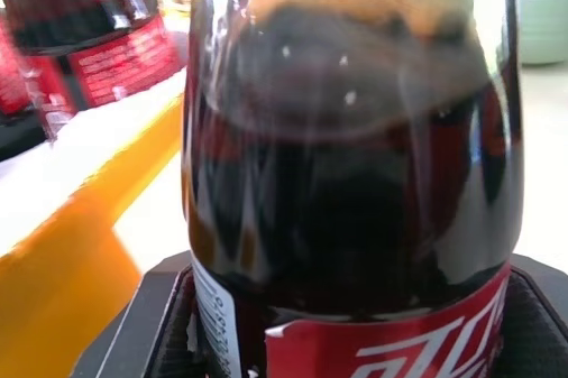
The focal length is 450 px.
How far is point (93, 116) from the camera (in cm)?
13.1
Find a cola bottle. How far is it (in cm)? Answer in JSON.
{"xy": [329, 337], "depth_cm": 5.5}
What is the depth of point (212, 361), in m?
0.069
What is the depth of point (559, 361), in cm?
6.1
